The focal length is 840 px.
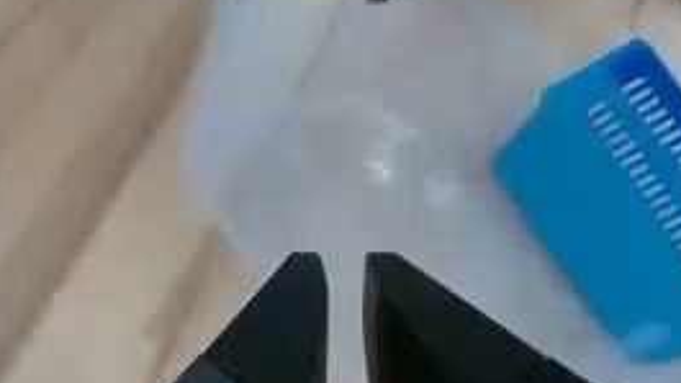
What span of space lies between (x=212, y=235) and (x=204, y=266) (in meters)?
0.014

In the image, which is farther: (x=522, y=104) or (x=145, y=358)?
(x=522, y=104)

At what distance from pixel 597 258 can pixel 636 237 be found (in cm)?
2.7

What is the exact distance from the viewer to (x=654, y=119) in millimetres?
475

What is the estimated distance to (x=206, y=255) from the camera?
32.7 cm

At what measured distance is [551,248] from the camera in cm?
43.5

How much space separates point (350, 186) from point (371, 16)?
0.109 m

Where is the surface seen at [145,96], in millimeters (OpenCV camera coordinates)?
(-82, -40, 342)

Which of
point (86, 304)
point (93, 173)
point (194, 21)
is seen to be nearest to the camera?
point (86, 304)

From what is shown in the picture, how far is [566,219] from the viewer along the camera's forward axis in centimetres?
41.8

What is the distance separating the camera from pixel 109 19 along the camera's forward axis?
348 mm

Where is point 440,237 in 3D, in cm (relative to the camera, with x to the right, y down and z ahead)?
(4.6, 2.1, 40.0)

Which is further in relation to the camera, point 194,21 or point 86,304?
point 194,21

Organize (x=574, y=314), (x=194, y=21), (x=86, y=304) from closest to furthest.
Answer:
1. (x=86, y=304)
2. (x=194, y=21)
3. (x=574, y=314)

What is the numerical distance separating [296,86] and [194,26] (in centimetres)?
5.6

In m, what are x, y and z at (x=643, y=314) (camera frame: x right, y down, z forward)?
(0.142, 0.057, 0.412)

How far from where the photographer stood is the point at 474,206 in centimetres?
42.1

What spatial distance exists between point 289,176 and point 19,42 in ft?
0.416

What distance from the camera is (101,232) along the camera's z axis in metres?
0.305

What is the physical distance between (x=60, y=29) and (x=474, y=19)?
251 mm

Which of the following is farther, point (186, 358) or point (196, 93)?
point (196, 93)

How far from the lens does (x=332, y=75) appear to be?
1.335 ft

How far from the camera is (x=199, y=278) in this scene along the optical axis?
1.050 feet
